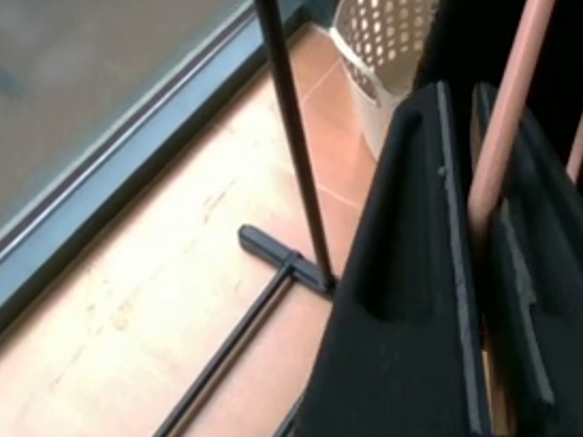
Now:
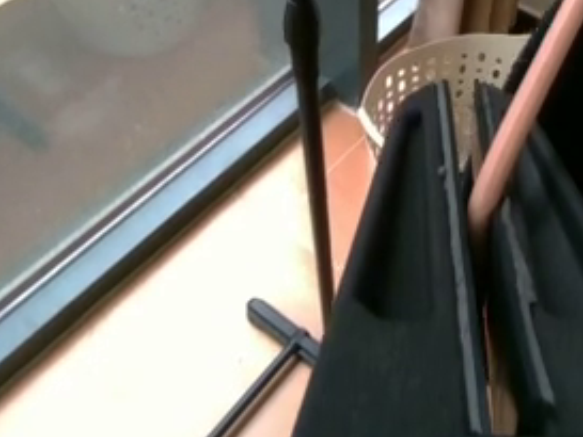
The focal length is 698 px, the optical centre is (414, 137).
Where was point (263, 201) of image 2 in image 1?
[244, 130]
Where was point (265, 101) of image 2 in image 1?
[238, 29]
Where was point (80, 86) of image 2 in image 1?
[51, 28]
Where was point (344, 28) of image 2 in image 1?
out of view
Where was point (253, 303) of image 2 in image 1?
[243, 230]
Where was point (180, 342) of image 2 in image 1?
[177, 272]
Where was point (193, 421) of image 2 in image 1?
[197, 345]
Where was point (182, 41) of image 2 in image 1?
out of view
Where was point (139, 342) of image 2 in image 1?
[138, 275]
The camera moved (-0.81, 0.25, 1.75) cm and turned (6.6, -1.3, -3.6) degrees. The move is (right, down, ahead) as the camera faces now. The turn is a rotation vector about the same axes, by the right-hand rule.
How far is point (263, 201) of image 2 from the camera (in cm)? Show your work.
In image 1: (244, 130)
Lens distortion: small
Without the rotation = (244, 130) rotated by (-6.6, 1.3, 3.6) degrees = (258, 200)
Shift in x = 258 − 263 = -5 px, too small to triangulate
Depth by eye ≈ 144.9 cm
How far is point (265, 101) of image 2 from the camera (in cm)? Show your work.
In image 1: (238, 29)
Lens distortion: small
Without the rotation = (238, 29) rotated by (-6.6, 1.3, 3.6) degrees = (261, 100)
Shift in x = 261 − 265 = -4 px, too small to triangulate
Depth by eye ≈ 157.7 cm
